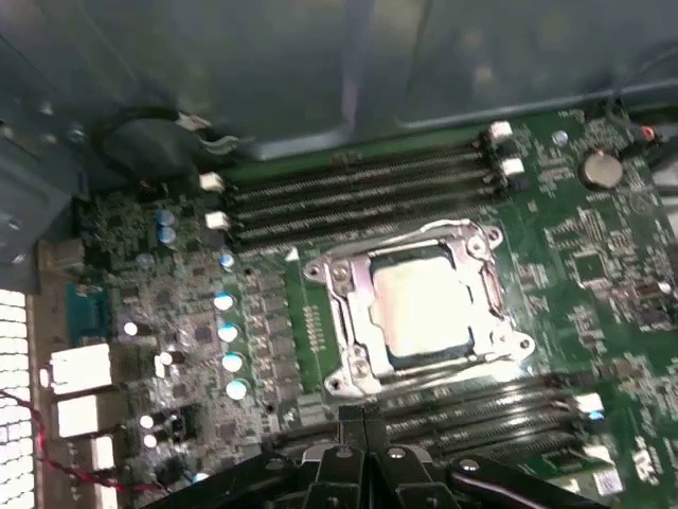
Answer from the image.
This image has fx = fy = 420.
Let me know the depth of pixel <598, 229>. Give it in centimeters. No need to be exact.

22 centimeters

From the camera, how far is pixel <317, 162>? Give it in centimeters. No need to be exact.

22 centimeters

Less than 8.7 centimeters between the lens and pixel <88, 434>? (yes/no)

No

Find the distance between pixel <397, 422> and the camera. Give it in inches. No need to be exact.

8 inches

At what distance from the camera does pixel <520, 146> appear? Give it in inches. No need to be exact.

9 inches

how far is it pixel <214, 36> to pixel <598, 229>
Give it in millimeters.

204 millimeters

